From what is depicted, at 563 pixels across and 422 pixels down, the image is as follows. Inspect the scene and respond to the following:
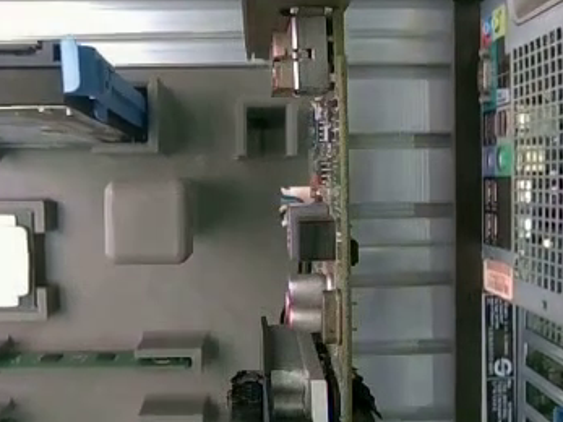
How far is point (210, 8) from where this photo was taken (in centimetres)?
35.9

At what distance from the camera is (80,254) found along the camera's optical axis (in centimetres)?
35.4

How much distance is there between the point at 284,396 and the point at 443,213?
26.7 centimetres

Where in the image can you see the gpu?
[335, 218]

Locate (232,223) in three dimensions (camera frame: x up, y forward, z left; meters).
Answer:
(-0.007, 0.359, 0.027)

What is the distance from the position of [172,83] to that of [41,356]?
16.6 centimetres

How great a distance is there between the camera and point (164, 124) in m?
0.333

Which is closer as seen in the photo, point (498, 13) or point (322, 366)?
point (322, 366)

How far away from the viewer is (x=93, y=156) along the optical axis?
1.155 ft

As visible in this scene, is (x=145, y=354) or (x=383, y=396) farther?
(x=383, y=396)

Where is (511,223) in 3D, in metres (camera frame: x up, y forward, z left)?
(-0.006, 0.315, -0.113)

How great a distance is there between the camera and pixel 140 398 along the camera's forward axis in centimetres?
35.9

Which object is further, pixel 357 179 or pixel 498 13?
pixel 357 179

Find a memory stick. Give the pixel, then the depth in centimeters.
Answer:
(36, 359), 34.0 centimeters

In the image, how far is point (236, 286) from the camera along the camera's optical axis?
0.361m

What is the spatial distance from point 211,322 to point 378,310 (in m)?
0.096

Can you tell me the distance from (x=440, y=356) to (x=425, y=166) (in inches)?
4.33

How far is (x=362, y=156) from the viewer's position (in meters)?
0.366

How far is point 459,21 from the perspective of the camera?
13.70 inches
